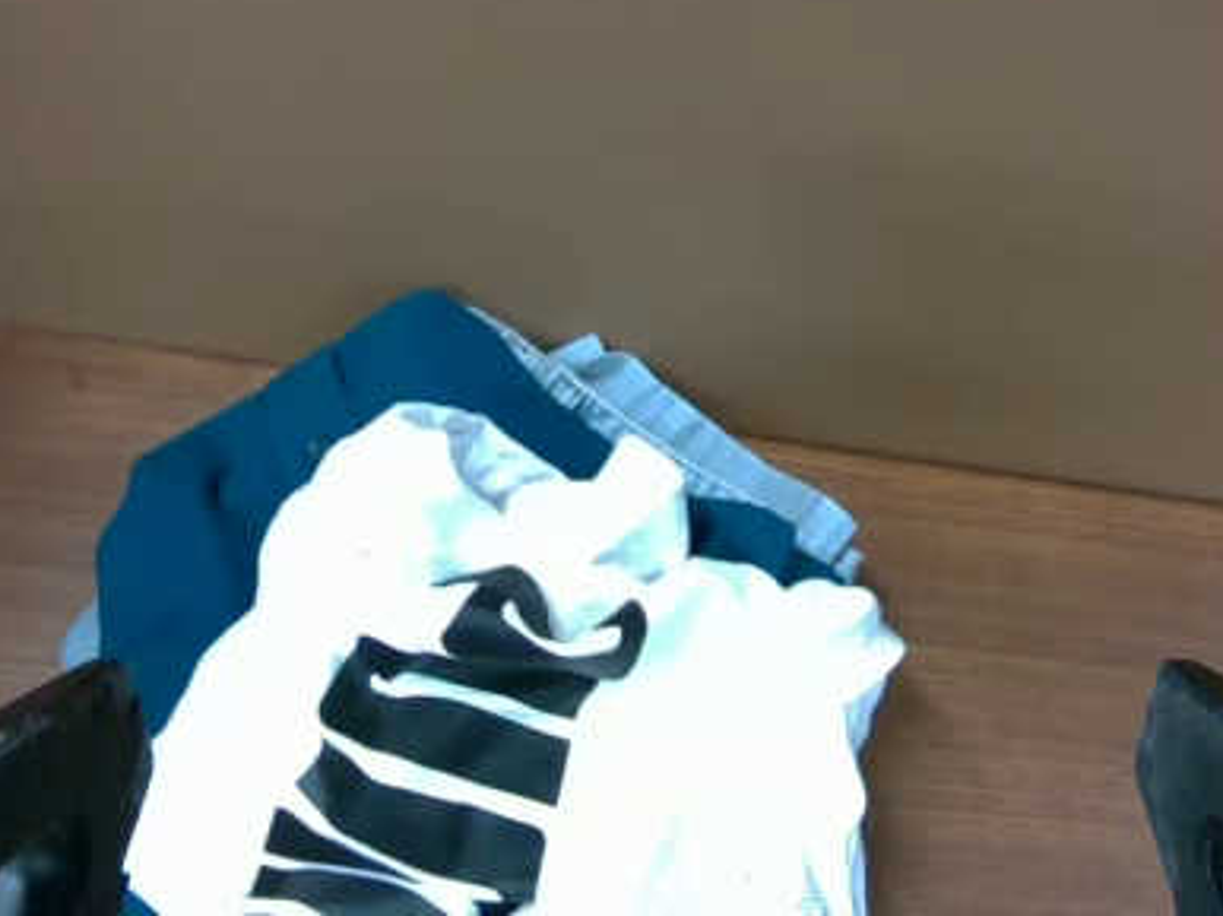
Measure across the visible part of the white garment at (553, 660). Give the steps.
Real span ≈ 24.1 cm
Opposite edges: (204, 660), (898, 660)
Span in the image = 898 - 204 = 694 px
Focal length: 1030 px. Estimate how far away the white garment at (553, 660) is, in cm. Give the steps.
Distance from the camera = focal length × real span / span in the image = 1030 × 24.1 / 694 = 35.8 cm
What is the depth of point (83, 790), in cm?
8.5
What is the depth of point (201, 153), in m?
0.417
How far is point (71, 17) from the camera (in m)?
0.364
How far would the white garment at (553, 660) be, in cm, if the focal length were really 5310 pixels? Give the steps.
Distance from the camera = focal length × real span / span in the image = 5310 × 24.1 / 694 = 184.4 cm
